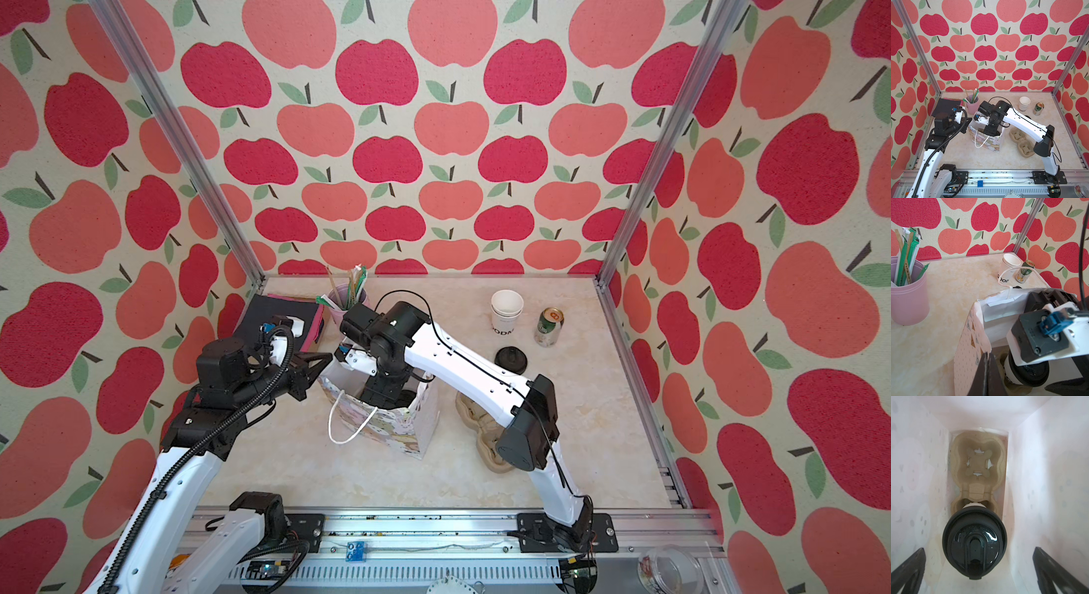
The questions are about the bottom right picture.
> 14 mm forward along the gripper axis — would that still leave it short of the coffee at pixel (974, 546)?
yes
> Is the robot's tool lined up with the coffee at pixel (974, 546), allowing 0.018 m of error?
no
